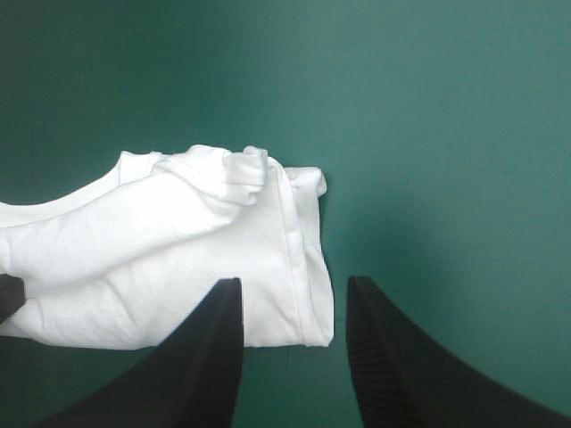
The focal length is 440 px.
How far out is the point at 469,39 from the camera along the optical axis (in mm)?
264

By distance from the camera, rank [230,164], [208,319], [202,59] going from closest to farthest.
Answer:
1. [208,319]
2. [230,164]
3. [202,59]

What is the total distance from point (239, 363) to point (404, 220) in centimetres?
17.8

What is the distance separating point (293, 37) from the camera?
290 millimetres

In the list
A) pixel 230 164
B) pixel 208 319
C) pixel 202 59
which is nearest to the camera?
pixel 208 319

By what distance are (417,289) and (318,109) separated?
0.13m

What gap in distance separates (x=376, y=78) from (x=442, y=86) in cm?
3.9

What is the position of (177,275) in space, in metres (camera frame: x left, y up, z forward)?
(0.068, -0.052, 0.278)

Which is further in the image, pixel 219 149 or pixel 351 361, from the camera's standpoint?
pixel 219 149

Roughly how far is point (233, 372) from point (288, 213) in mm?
160

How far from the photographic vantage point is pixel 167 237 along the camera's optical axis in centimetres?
25.9

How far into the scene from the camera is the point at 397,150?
0.889 ft

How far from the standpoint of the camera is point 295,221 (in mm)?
261

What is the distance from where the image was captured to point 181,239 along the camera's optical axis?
263 mm

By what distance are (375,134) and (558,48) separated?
111mm

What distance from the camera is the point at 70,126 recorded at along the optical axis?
32.5cm

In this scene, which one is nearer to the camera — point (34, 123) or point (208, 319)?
point (208, 319)

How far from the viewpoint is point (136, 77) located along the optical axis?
315 mm

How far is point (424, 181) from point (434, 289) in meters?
0.06

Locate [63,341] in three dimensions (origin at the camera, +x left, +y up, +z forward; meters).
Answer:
(0.143, -0.097, 0.289)

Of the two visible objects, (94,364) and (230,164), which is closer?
(230,164)

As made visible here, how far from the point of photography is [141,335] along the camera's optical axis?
0.922 feet

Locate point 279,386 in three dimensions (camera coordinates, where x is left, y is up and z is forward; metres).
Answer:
(0.003, -0.122, 0.280)
